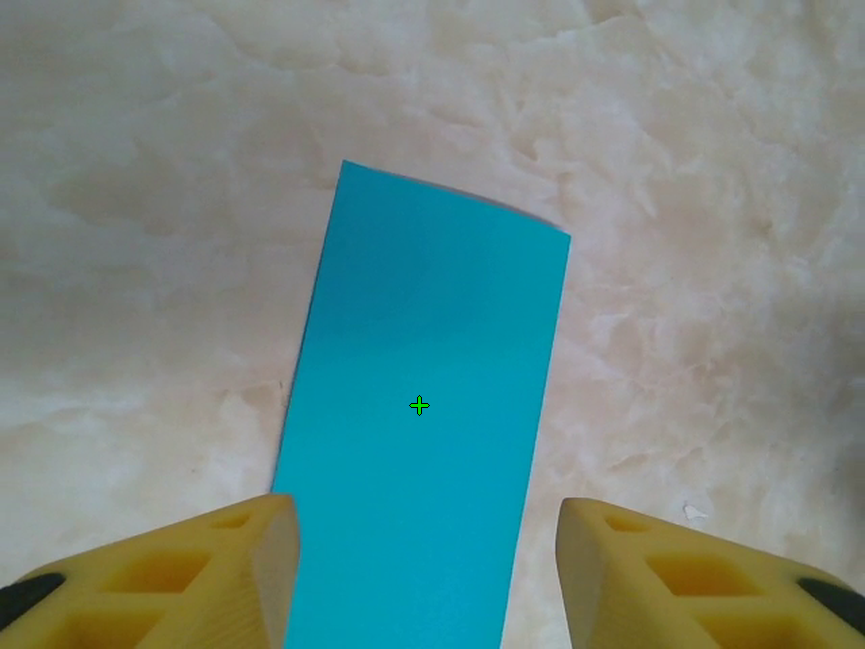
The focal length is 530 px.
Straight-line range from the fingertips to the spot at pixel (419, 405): 103 millimetres.
